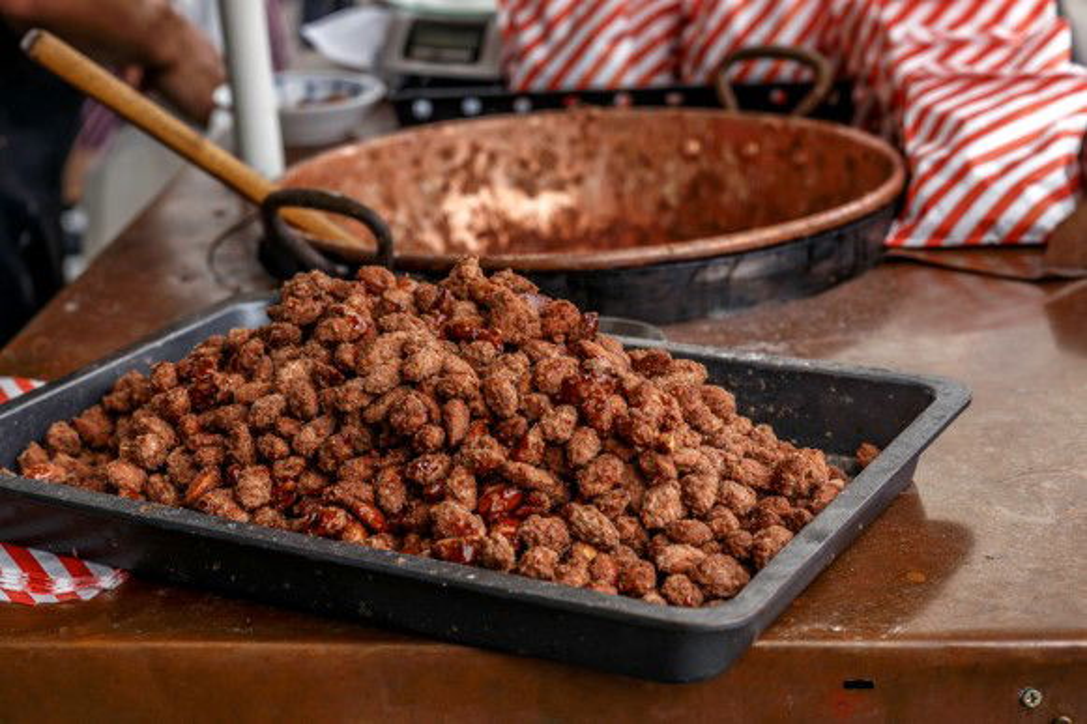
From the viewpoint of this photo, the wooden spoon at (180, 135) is 137.8 cm away.
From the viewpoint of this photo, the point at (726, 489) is 105.3 cm away.
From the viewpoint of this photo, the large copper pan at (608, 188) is 166.5 cm away.
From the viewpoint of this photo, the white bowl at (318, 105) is 180.3 cm away.
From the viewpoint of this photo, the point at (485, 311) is 113.9 cm away.
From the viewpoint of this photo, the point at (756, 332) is 135.8 cm away.
